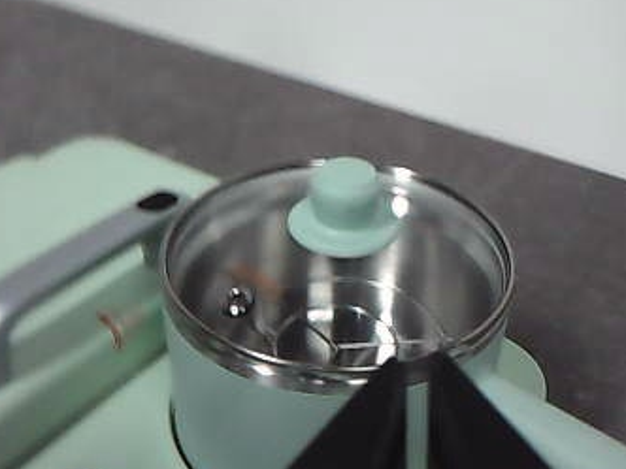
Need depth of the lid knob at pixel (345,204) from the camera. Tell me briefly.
Roughly 0.358 meters from the viewpoint.
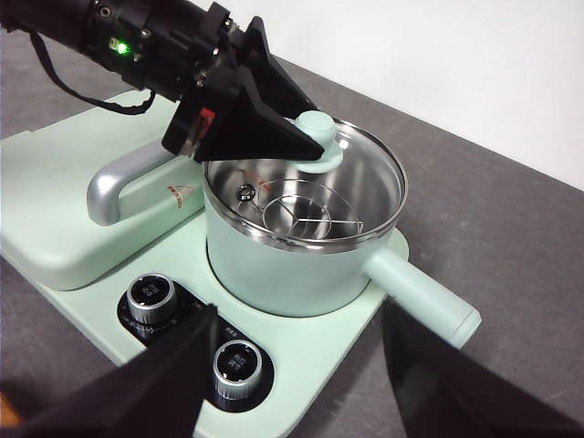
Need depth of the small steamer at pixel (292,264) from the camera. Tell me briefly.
Roughly 0.278 meters from the viewpoint.
